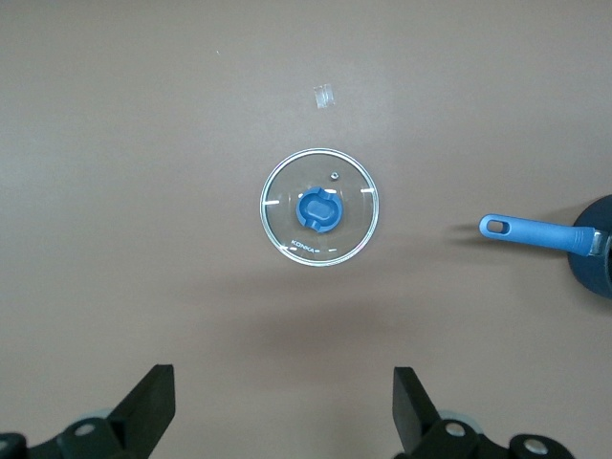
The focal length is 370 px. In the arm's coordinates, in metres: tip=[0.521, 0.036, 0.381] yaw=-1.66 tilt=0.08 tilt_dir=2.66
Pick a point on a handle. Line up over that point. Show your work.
Handle: pixel (575, 239)
Spot straight below the gripper: (309, 234)
Offset right in the image: about 0.330 m
Offset up in the image: about 0.000 m
Image right, in the arm's axes = (cos(yaw), sin(yaw)) = (cos(-1.66), sin(-1.66)) = (-0.089, -0.996)
Image up, in the arm's axes = (-sin(yaw), cos(yaw)) = (0.996, -0.089)
Move = offset right * image right + offset up * image up = 0.330 * (-0.089, -0.996) + 0.000 * (0.996, -0.089) = (-0.029, -0.329) m
Target = tip + move = (0.521, 0.036) + (-0.029, -0.329) = (0.492, -0.293) m
Length of the move = sqrt((-0.029)^2 + (-0.329)^2) = 0.330 m
Lined up before moving (within 0.02 m)? 0.330 >= 0.02, so no
